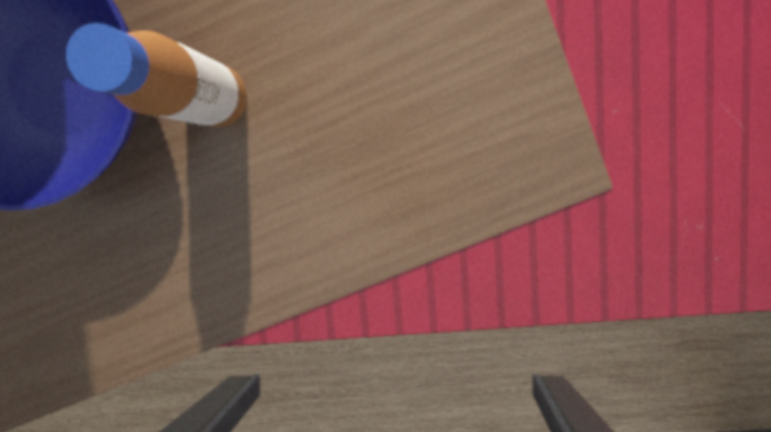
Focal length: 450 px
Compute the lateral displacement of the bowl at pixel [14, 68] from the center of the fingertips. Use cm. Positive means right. -28
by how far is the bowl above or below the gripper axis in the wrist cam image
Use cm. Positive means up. 14
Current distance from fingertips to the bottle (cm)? 20
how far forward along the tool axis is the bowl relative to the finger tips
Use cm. 19
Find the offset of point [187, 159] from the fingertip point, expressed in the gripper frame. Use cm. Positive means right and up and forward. (-17, 7, 20)
